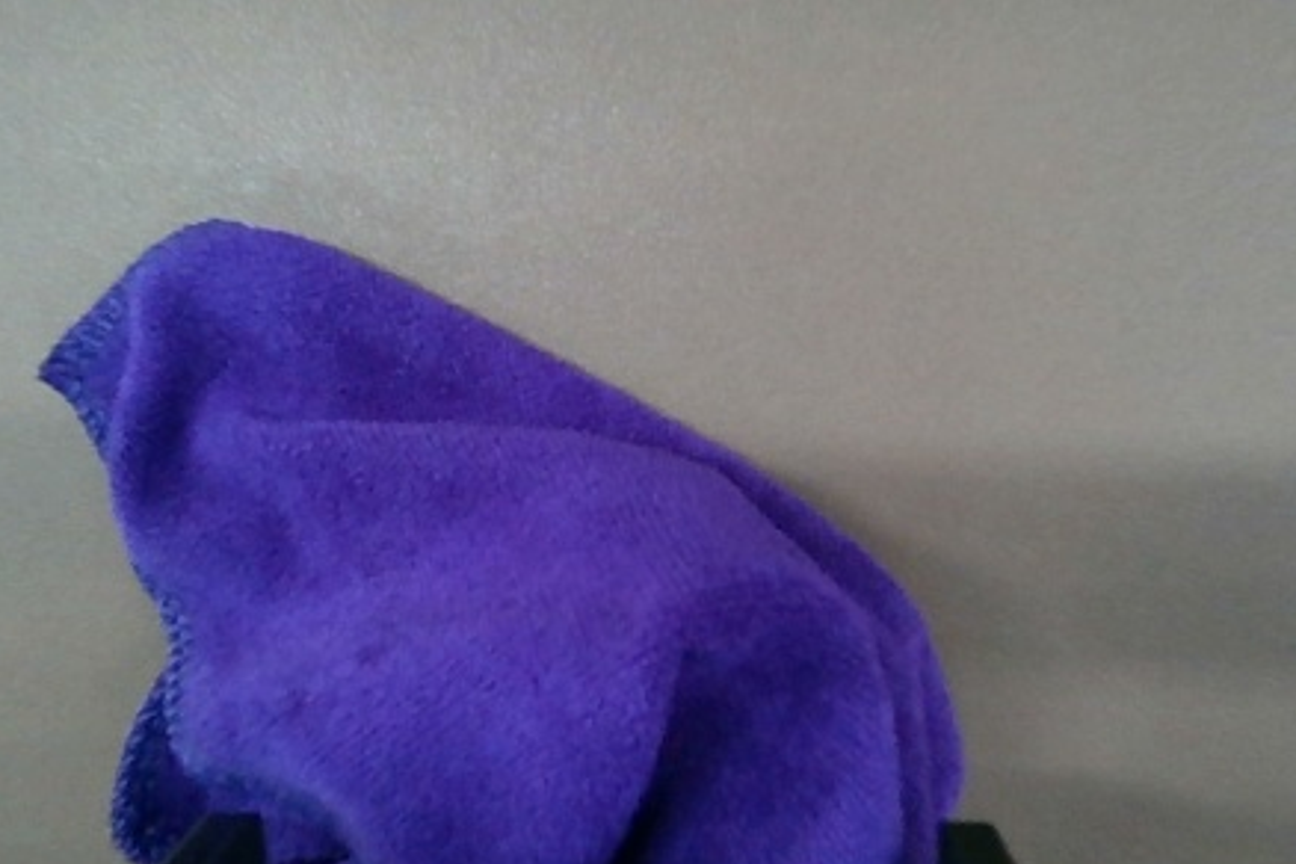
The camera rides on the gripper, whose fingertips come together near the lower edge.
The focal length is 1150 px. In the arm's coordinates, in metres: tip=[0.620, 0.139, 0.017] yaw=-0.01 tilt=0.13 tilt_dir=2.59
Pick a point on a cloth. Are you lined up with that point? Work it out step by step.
Cloth: at (584, 732)
Where the gripper would land: (612, 844)
Error right in the picture ≈ 0.001 m
Error up in the picture ≈ 0.024 m
Picture right, in the arm's axes = (cos(yaw), sin(yaw)) = (cos(-0.01), sin(-0.01)) = (1.000, -0.010)
Picture up, in the arm's axes = (-sin(yaw), cos(yaw)) = (0.010, 1.000)
Move = error right · picture right + error up · picture up = 0.001 · (1.000, -0.010) + 0.024 · (0.010, 1.000) = (0.001, 0.024) m
Goal = tip + move = (0.620, 0.139) + (0.001, 0.024) = (0.621, 0.163) m
Distance to move = √(0.001² + 0.024²) = 0.024 m
Lined up (within 0.02 m)? 0.024 ≥ 0.02, so no
